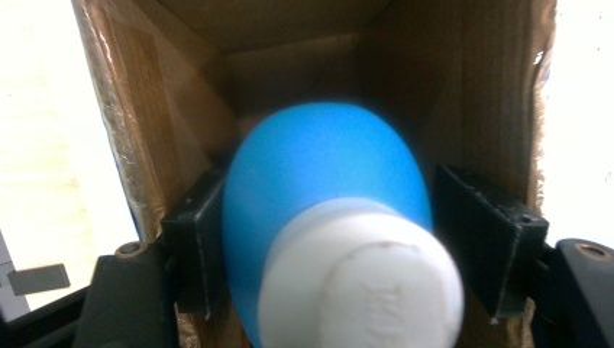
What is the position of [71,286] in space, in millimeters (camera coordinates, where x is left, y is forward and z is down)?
(198, 262, 94)

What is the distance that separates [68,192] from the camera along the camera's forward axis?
9.61 inches

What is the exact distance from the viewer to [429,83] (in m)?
0.124

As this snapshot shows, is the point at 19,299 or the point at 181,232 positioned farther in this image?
the point at 19,299

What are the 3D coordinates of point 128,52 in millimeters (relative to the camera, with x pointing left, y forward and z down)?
(42, 74, -29)

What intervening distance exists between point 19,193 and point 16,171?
0.057 feet

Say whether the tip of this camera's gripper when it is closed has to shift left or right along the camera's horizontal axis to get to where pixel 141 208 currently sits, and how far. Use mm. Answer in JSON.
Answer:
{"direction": "left", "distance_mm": 46}

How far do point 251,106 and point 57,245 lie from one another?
19.7 centimetres

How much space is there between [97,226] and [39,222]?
4.9cm

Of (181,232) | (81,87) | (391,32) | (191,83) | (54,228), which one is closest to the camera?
(181,232)

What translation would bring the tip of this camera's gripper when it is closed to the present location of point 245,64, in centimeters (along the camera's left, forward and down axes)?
(5.3, 10.8, -8.5)

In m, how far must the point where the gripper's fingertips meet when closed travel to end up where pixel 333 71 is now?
0.140

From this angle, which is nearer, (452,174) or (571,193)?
(452,174)

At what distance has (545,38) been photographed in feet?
0.233

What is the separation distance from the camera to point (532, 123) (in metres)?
0.076

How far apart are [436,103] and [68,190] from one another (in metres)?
0.269

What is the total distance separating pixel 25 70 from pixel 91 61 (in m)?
0.228

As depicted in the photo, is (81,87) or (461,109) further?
(81,87)

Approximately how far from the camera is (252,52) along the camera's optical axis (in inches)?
8.65

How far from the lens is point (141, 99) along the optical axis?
7.7 cm

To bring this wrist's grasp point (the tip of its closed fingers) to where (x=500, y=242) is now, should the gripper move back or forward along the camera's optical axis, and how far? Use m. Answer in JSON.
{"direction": "back", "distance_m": 0.044}

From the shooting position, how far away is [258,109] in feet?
0.750

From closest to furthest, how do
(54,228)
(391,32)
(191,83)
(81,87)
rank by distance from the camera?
(191,83)
(391,32)
(81,87)
(54,228)

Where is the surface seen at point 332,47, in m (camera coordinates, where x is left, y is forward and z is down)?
(-0.018, 0.223, -0.090)

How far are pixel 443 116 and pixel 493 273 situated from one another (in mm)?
63

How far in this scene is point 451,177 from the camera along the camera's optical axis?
8.6 cm

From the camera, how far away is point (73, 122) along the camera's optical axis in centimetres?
22.8
